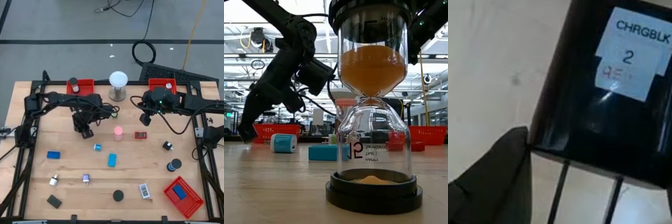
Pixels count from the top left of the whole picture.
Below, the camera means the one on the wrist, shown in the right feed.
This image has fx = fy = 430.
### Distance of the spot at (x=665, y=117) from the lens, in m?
From where the picture was taken, the spot at (x=665, y=117) is about 0.093 meters away.

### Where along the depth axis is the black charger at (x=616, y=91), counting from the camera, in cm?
The camera sees the black charger at (x=616, y=91) at a depth of 9.3 centimeters.

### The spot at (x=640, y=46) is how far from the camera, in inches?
Along the camera's viewing axis, the spot at (x=640, y=46) is 3.7 inches out.

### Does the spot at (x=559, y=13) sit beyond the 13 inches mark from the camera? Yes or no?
no

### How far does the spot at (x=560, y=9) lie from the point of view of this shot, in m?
Seen from the camera, the spot at (x=560, y=9) lies at a depth of 0.137 meters.

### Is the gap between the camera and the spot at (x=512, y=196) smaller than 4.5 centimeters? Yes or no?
no

